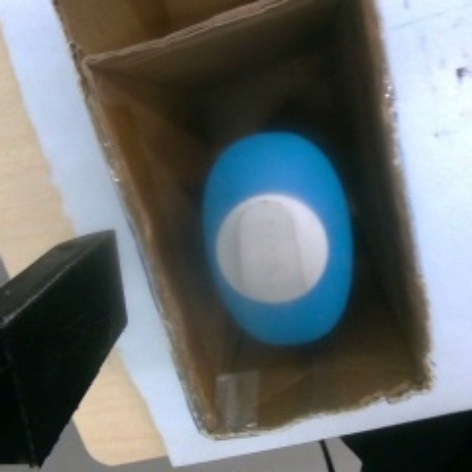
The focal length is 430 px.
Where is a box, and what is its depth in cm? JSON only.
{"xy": [238, 93], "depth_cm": 29.2}
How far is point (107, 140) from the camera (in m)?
0.150
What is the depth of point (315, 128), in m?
0.294
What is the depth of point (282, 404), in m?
0.170
